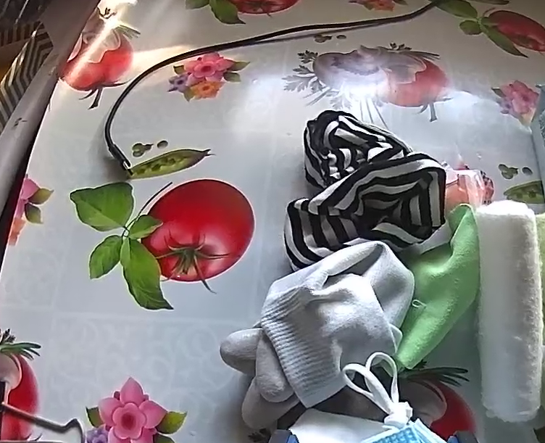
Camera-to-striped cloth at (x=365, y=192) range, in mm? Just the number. 227
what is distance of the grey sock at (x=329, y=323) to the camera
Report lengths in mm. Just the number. 183
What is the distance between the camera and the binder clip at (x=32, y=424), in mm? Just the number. 216
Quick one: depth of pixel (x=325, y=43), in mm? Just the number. 345
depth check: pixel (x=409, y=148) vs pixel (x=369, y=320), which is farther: pixel (x=409, y=148)
